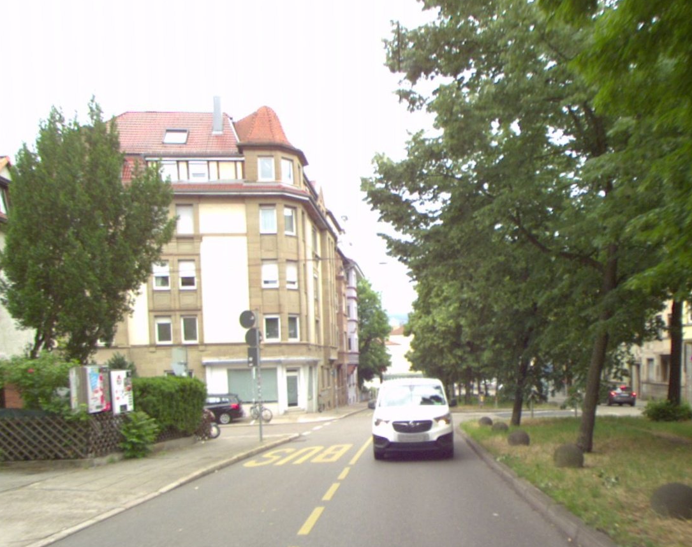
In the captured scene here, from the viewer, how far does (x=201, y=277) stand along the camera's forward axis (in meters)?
35.6

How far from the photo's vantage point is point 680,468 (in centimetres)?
879

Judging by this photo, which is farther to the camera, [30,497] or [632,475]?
[30,497]

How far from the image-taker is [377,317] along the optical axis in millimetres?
74772

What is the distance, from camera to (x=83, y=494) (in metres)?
9.94

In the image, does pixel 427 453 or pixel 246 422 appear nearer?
pixel 427 453

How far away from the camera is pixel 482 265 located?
11.3 meters

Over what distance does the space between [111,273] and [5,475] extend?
17.7 ft

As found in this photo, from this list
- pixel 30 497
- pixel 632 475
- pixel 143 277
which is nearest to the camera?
pixel 632 475

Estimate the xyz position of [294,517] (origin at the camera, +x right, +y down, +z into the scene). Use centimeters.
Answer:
(-69, 324, 734)

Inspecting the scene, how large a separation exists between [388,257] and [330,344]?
32.1 metres

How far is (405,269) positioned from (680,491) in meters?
6.97

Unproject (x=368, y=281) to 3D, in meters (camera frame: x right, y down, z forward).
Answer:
(3.30, 1.39, 78.90)

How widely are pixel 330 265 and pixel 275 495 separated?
117 feet

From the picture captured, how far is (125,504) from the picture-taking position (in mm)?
9110

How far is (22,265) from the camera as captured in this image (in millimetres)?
14494

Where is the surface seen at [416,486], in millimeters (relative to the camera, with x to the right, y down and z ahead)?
(1217, 3588, 9337)

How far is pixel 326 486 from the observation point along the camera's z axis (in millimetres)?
9808

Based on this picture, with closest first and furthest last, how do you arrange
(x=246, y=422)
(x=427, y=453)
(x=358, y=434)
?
(x=427, y=453) < (x=358, y=434) < (x=246, y=422)

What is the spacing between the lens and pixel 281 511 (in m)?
7.87

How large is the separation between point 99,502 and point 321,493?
3.66 metres

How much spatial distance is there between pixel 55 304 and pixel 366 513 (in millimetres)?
10928

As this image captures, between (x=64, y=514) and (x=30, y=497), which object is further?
(x=30, y=497)
